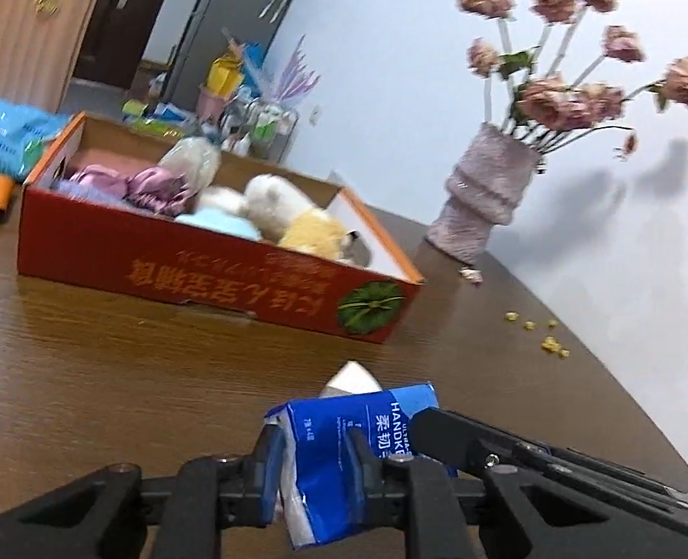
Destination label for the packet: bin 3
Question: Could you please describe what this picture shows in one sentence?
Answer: A black gripper holds a blue packet above a brown wooden table, with a red box of soft items and a vase of pink flowers behind it.

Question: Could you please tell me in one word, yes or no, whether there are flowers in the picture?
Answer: Yes

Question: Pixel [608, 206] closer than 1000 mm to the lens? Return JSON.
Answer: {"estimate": true}

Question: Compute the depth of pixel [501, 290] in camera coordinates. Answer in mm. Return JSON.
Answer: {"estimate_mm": 793}

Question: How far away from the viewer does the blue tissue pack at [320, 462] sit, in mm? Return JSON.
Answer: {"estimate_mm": 143}

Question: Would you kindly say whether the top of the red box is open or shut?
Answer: It is open.

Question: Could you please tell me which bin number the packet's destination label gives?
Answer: The label gives bin 3.

